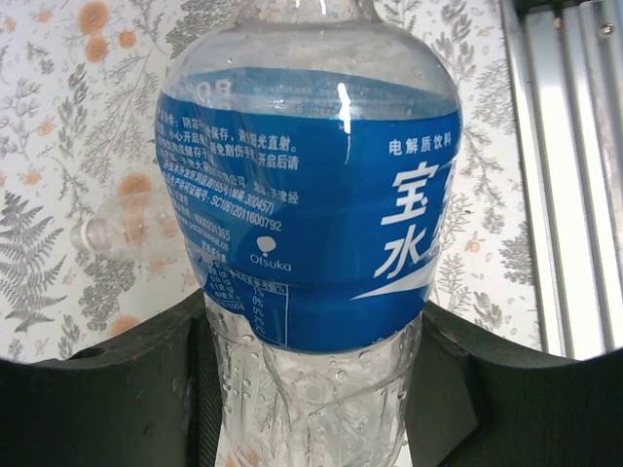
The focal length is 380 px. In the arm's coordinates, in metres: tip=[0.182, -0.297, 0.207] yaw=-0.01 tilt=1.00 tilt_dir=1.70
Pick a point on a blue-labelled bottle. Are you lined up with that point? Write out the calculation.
Blue-labelled bottle: pixel (311, 195)
Where the gripper would land, going straight down: (311, 282)
Offset right in the picture ≈ 0.020 m
Offset up in the picture ≈ 0.013 m
Picture right, in the arm's axes = (cos(yaw), sin(yaw)) = (cos(-0.01), sin(-0.01)) = (1.000, -0.010)
Picture up, in the arm's axes = (-sin(yaw), cos(yaw)) = (0.010, 1.000)
Move = offset right · picture right + offset up · picture up = 0.020 · (1.000, -0.010) + 0.013 · (0.010, 1.000) = (0.020, 0.013) m
Target = tip + move = (0.182, -0.297) + (0.020, 0.013) = (0.202, -0.284) m
Distance to move = √(0.020² + 0.013²) = 0.024 m
Lined up (within 0.02 m)? 0.024 ≥ 0.02, so no
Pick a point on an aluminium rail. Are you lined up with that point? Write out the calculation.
Aluminium rail: pixel (565, 175)
Where the gripper would land, going straight down: (311, 282)
Offset right in the picture ≈ 0.176 m
Offset up in the picture ≈ 0.089 m
Picture right, in the arm's axes = (cos(yaw), sin(yaw)) = (cos(-0.01), sin(-0.01)) = (1.000, -0.010)
Picture up, in the arm's axes = (-sin(yaw), cos(yaw)) = (0.010, 1.000)
Move = offset right · picture right + offset up · picture up = 0.176 · (1.000, -0.010) + 0.089 · (0.010, 1.000) = (0.177, 0.087) m
Target = tip + move = (0.182, -0.297) + (0.177, 0.087) = (0.359, -0.210) m
Distance to move = √(0.177² + 0.087²) = 0.197 m
Lined up (within 0.02 m)? 0.197 ≥ 0.02, so no
